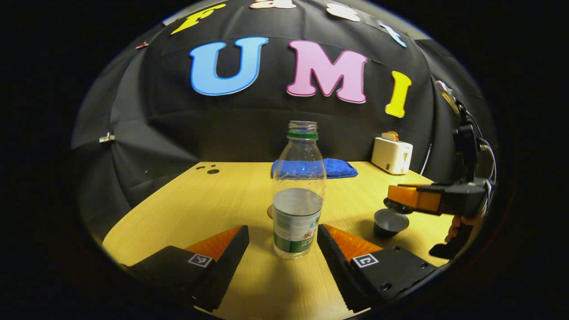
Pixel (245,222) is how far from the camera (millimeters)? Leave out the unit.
272
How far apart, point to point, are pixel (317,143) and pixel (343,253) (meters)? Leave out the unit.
0.567
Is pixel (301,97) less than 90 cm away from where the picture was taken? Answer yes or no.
Yes
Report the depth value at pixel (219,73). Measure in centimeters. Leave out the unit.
41.0
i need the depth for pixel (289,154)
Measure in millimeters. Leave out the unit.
140
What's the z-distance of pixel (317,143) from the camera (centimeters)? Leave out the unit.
61.5
